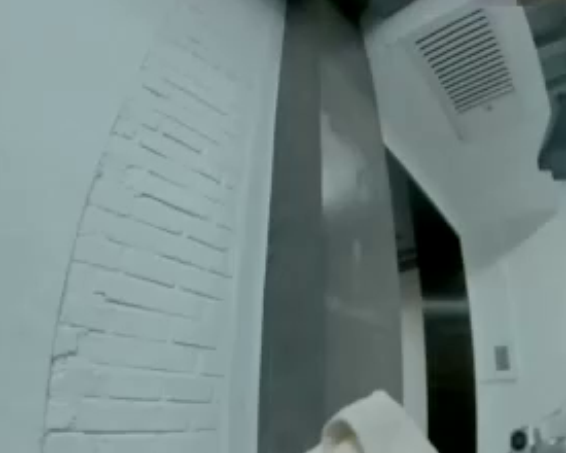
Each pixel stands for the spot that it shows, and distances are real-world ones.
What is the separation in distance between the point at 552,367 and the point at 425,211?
5.739 feet

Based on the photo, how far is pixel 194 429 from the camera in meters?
0.57

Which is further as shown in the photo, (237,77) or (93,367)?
(237,77)

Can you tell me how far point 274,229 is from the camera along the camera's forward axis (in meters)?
0.86

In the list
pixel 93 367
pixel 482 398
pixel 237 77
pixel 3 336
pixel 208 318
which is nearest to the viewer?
pixel 3 336

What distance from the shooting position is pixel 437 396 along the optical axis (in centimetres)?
213.2

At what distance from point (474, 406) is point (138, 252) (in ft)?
9.79

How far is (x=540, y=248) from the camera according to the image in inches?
97.01

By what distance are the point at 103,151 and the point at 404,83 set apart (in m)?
1.44

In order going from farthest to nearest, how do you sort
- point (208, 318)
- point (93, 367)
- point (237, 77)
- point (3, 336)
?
point (237, 77), point (208, 318), point (93, 367), point (3, 336)

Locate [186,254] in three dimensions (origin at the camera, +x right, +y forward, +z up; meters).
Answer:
(-0.230, 0.724, -0.060)

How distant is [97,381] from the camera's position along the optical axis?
480 mm

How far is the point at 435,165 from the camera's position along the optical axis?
1958 millimetres

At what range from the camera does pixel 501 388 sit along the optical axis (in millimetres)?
2119

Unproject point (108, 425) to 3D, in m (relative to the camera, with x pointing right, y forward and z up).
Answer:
(-0.341, 0.456, -0.357)

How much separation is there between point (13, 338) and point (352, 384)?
708 millimetres

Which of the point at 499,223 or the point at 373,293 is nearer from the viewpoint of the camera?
the point at 373,293

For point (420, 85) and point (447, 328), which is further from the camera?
point (447, 328)

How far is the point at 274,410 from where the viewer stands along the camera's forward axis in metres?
0.59

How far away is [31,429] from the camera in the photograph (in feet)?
1.20

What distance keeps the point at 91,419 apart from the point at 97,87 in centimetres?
74.2

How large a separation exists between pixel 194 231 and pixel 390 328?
0.61 metres

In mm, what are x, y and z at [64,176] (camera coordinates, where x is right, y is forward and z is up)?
(-442, 581, 125)
